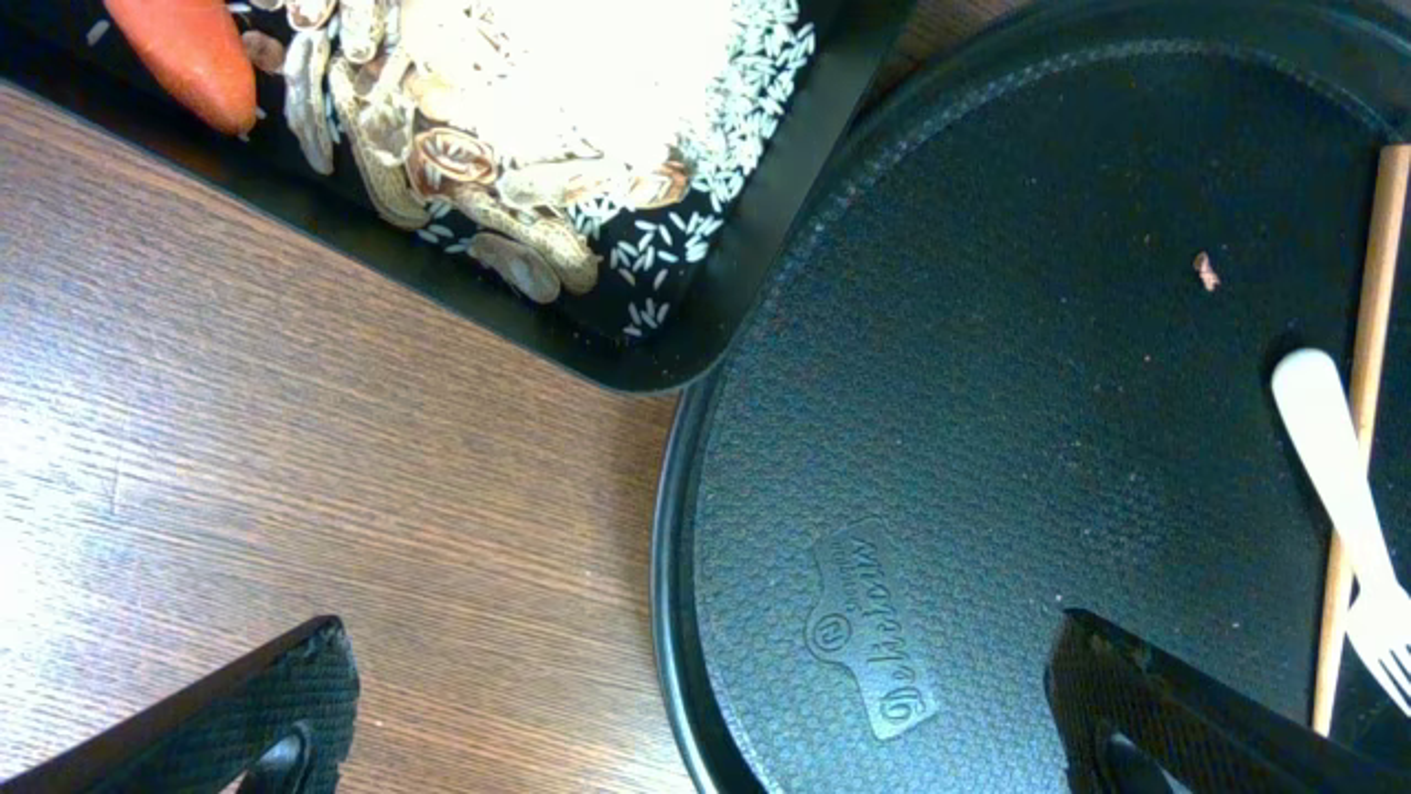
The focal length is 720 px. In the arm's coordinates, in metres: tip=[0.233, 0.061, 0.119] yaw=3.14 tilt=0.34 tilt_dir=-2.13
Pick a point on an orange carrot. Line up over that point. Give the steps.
Orange carrot: at (190, 54)
Where the gripper would land: (627, 441)
Gap right in the image ≈ -0.101 m
Gap up in the image ≈ 0.100 m
Image right, in the arm's axes = (cos(yaw), sin(yaw)) = (cos(3.14), sin(3.14)) = (-1.000, 0.002)
Image up, in the arm's axes = (-sin(yaw), cos(yaw)) = (-0.002, -1.000)
Move = gap right * image right + gap up * image up = -0.101 * (-1.000, 0.002) + 0.100 * (-0.002, -1.000) = (0.101, -0.100) m
New position = tip + move = (0.233, 0.061) + (0.101, -0.100) = (0.334, -0.039) m
Distance to move = sqrt(0.101^2 + (-0.100)^2) = 0.142 m
Lined up to begin with (within 0.02 m)? 0.142 >= 0.02, so no
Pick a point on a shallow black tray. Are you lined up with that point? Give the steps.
Shallow black tray: at (660, 351)
Where the gripper would land: (627, 441)
Gap right in the image ≈ 0.009 m
Gap up in the image ≈ 0.029 m
Image right, in the arm's axes = (cos(yaw), sin(yaw)) = (cos(3.14), sin(3.14)) = (-1.000, 0.002)
Image up, in the arm's axes = (-sin(yaw), cos(yaw)) = (-0.002, -1.000)
Move = gap right * image right + gap up * image up = 0.009 * (-1.000, 0.002) + 0.029 * (-0.002, -1.000) = (-0.009, -0.029) m
New position = tip + move = (0.233, 0.061) + (-0.009, -0.029) = (0.224, 0.032) m
Distance to move = sqrt((-0.009)^2 + (-0.029)^2) = 0.030 m
Lined up (within 0.02 m)? 0.030 >= 0.02, so no
